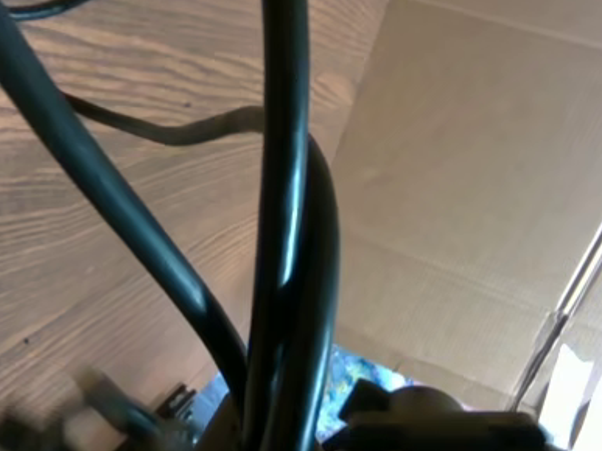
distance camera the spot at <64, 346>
31.2 cm.

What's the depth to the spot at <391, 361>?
94.2 cm.

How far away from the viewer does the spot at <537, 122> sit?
78.5 cm.

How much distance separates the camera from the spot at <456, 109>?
81.4 cm.

